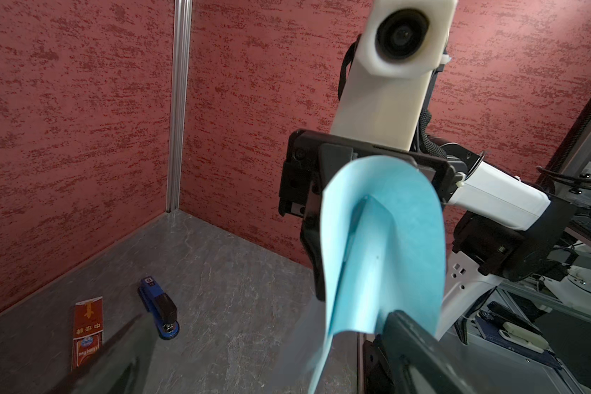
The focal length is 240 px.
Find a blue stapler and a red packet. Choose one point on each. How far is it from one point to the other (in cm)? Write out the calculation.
Blue stapler: pixel (159, 304), depth ≈ 52.4 cm
Red packet: pixel (88, 317), depth ≈ 49.7 cm
Gap in the image plane ≈ 13.7 cm
Depth gap = 52.4 - 49.7 = 2.7 cm
Distance = √(gap in the image plane² + depth gap²) = √(13.7² + 2.7²) = 14.0 cm
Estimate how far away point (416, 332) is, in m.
0.079
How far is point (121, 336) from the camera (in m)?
0.079
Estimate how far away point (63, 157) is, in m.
0.528
